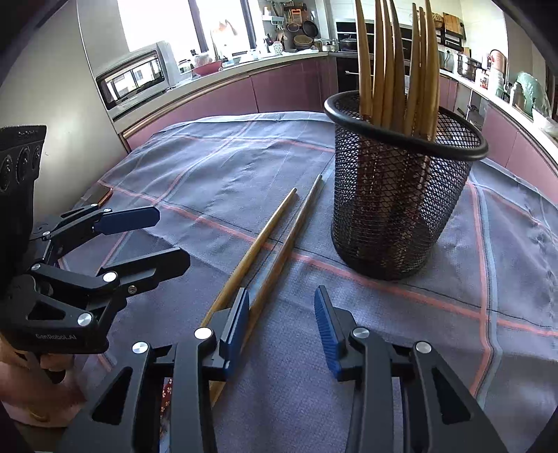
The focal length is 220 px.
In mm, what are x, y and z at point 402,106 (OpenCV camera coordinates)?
(72, -81, 93)

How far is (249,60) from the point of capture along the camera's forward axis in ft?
4.301

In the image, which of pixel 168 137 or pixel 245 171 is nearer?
pixel 245 171

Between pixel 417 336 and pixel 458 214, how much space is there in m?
0.127

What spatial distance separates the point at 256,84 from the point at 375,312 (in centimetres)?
120.9

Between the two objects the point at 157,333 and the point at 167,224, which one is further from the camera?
the point at 167,224

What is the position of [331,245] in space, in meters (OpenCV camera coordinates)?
(0.037, 0.003, 0.154)

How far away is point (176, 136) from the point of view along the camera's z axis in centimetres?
34.3

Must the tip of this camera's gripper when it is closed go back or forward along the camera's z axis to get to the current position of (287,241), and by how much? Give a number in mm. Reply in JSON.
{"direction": "forward", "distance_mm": 29}

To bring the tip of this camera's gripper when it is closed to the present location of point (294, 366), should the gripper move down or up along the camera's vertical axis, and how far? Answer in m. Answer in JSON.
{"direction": "down", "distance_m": 0.033}

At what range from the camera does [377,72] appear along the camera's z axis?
0.091 m

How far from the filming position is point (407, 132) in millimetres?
96

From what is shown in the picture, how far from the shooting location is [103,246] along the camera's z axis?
0.193 meters

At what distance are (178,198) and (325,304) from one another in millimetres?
199

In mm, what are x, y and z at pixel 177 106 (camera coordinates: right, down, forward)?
(-374, -489, 597)

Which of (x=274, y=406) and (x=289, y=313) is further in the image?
(x=289, y=313)

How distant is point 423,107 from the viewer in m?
0.088

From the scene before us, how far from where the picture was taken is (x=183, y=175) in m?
0.248

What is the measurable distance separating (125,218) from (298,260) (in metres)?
0.145

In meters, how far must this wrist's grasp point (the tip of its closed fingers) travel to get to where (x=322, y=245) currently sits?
0.051

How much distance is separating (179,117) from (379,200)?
2.649ft

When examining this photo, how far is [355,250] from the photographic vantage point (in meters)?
0.129

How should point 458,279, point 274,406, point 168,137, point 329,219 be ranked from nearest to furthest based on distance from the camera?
1. point 274,406
2. point 458,279
3. point 329,219
4. point 168,137

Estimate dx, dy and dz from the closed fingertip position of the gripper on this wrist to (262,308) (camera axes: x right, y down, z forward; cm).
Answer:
(-1.2, 0.6, 0.2)

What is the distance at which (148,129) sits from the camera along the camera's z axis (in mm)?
536

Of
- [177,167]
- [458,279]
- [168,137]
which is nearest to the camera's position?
[458,279]

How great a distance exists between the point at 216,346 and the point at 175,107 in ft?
2.683
